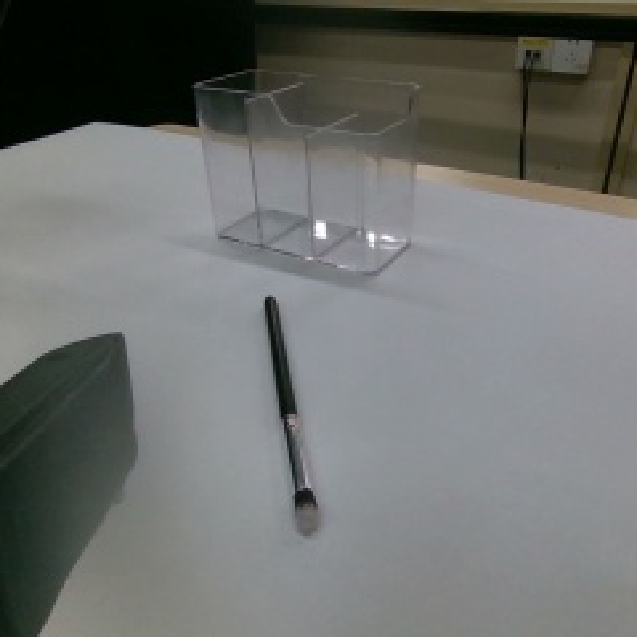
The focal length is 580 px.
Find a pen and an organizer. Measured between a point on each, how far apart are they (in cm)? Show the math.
Pen: at (309, 518), depth ≈ 19.9 cm
Organizer: at (309, 136), depth ≈ 31.9 cm
Difference across the image ≈ 17.0 cm
Depth difference = 31.9 - 19.9 = 12.0 cm
Straight-line distance = √(difference across the image² + depth difference²) = √(17.0² + 12.0²) = 20.8 cm
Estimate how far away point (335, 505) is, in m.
0.204
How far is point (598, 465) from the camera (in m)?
0.217
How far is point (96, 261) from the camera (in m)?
0.371
